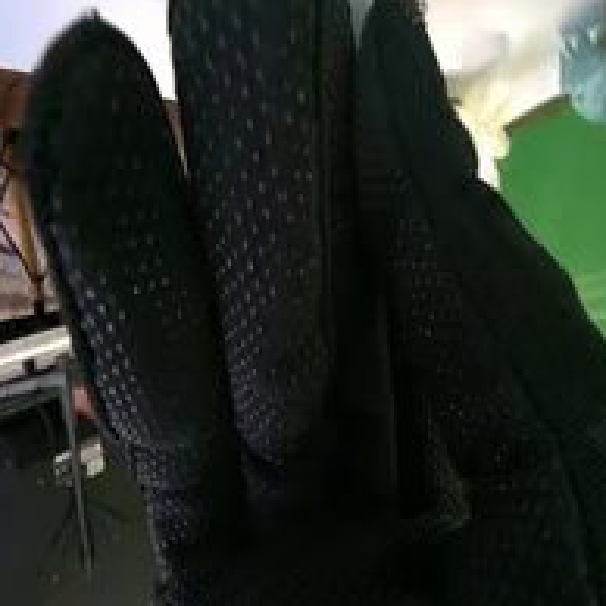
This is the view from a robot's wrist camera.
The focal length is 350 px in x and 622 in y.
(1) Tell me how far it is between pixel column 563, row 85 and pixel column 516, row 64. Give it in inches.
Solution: My estimate is 1.0 inches.
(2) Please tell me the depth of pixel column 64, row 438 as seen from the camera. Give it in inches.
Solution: About 25.7 inches from the camera.
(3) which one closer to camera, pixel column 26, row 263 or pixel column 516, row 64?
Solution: The nearer one is pixel column 516, row 64.
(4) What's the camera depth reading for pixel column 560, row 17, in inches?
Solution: The camera is 7.0 inches from pixel column 560, row 17.
